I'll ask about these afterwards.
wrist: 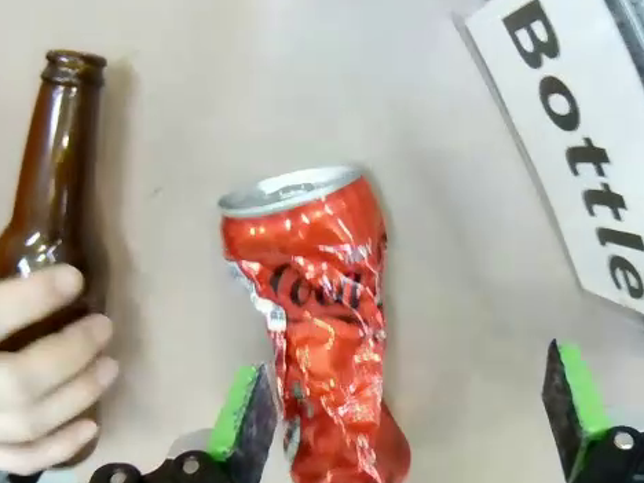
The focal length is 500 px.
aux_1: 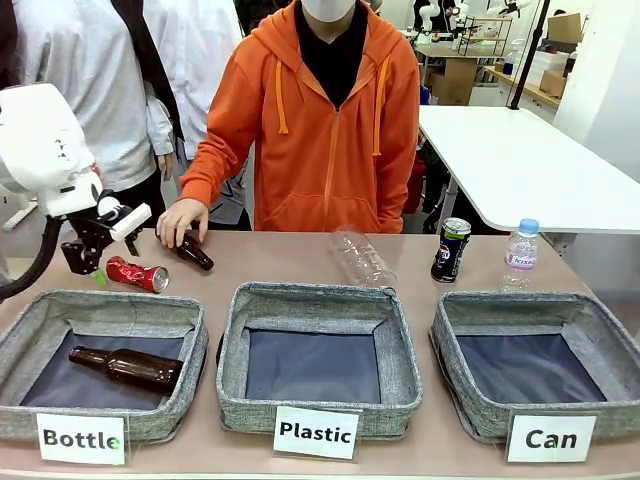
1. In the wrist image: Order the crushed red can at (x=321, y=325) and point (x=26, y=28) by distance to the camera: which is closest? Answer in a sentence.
Comparing the crushed red can at (x=321, y=325) with point (x=26, y=28), the nearer to the camera is the crushed red can at (x=321, y=325).
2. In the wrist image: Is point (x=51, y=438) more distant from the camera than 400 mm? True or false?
False.
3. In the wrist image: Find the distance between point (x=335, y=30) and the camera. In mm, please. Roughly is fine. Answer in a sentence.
In camera coordinates, point (x=335, y=30) has a depth of 177 mm.
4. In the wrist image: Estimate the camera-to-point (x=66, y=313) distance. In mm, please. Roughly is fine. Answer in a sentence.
The range from the camera to point (x=66, y=313) is 199 mm.
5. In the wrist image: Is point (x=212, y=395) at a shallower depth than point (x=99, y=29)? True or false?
False.
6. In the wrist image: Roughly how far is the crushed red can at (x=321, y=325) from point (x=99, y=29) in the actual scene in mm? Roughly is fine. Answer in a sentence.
distance from the crushed red can at (x=321, y=325) to point (x=99, y=29) is roughly 157 mm
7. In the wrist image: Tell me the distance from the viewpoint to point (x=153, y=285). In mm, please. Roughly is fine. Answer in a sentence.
Measured from the camera, point (x=153, y=285) is 218 mm away.
